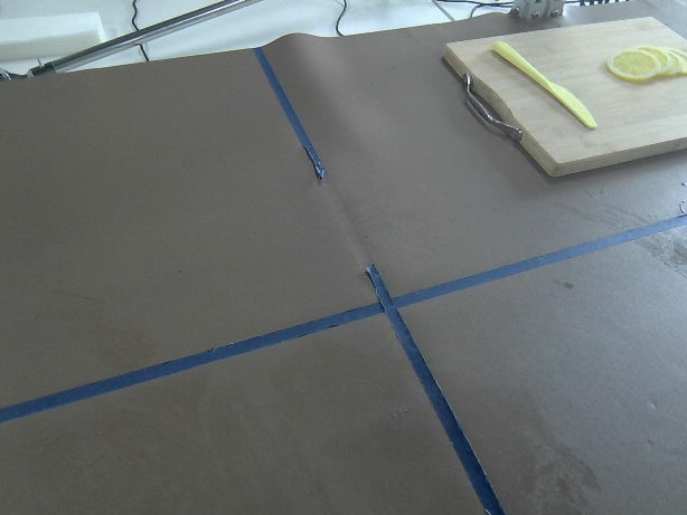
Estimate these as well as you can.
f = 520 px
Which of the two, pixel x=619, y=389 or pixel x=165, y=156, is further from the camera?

Pixel x=165, y=156

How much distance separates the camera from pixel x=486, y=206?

474 millimeters

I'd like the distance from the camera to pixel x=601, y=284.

421 millimeters

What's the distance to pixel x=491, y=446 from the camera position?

329 millimeters

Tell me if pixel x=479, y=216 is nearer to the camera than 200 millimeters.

No

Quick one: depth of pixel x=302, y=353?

366 millimeters

